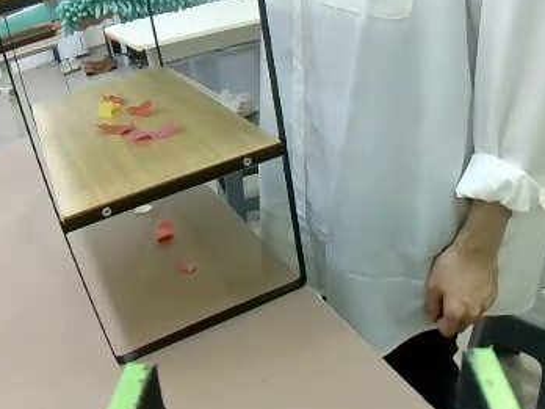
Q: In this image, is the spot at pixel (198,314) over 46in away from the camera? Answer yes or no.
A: No.
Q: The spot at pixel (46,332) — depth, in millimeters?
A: 565mm.
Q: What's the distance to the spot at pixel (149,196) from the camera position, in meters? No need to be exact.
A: 0.47m.
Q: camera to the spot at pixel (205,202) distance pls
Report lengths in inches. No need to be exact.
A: 30in.
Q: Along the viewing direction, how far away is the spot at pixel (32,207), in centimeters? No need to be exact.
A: 83cm.
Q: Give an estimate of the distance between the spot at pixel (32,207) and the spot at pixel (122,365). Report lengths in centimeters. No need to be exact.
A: 43cm.
